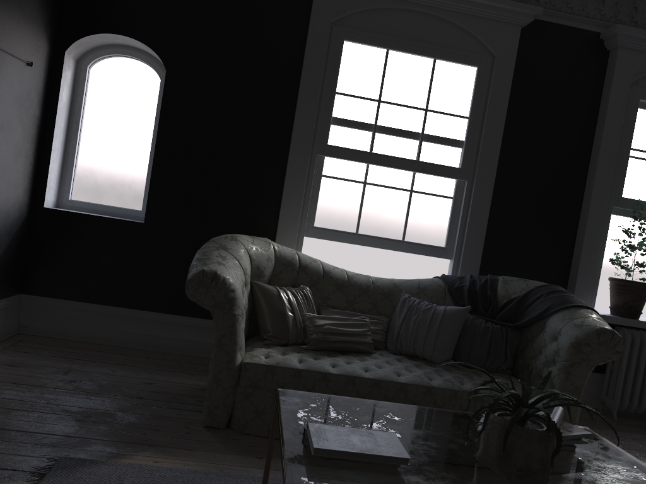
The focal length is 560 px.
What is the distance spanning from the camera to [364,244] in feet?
16.3

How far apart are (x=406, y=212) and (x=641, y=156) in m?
2.27

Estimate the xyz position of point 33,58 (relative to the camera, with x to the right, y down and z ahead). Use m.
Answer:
(-2.22, -1.50, 4.29)

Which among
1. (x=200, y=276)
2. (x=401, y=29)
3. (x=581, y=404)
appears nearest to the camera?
(x=581, y=404)

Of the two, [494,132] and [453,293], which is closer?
[453,293]

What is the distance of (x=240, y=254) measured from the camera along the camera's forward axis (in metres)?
3.79

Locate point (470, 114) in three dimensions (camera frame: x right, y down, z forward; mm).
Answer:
(1310, -1231, 4954)

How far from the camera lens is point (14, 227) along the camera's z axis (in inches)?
174

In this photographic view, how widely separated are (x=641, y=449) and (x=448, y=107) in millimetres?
3159

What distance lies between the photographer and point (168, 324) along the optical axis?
4861 millimetres

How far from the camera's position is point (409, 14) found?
486 centimetres

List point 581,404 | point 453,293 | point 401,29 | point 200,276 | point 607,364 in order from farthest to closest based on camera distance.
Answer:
1. point 607,364
2. point 401,29
3. point 453,293
4. point 200,276
5. point 581,404

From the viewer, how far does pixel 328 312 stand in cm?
419

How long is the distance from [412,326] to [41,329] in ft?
10.2

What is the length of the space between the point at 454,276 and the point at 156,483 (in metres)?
2.86

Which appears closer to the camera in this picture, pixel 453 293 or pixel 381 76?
pixel 453 293

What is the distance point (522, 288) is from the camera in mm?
4260

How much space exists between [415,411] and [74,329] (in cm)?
345

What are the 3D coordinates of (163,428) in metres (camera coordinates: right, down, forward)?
(-0.91, 1.01, 3.21)

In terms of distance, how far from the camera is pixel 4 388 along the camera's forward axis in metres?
3.43

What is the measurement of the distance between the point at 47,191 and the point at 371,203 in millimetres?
2780

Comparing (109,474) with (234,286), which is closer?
(109,474)

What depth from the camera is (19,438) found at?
2794 mm
